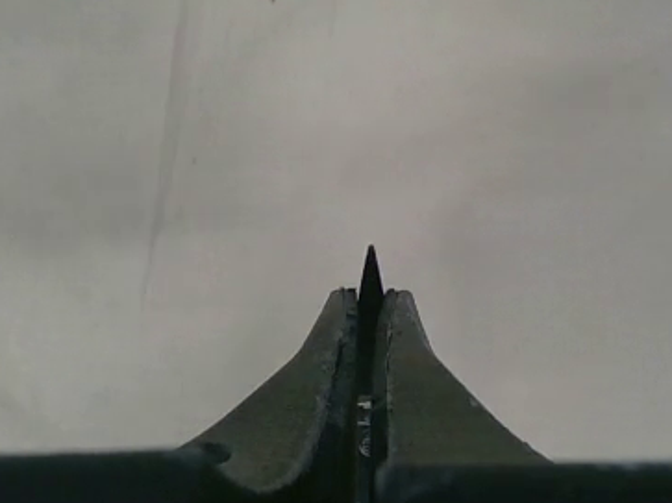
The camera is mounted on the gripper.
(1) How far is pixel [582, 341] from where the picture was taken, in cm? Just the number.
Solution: 23.9
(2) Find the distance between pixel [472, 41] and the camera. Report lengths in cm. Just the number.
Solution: 19.4
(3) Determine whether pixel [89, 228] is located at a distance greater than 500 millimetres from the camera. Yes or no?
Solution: no
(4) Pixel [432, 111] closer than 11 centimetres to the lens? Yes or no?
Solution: no
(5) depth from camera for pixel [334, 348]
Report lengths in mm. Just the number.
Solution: 112
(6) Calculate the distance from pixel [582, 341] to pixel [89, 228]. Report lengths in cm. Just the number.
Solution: 15.8
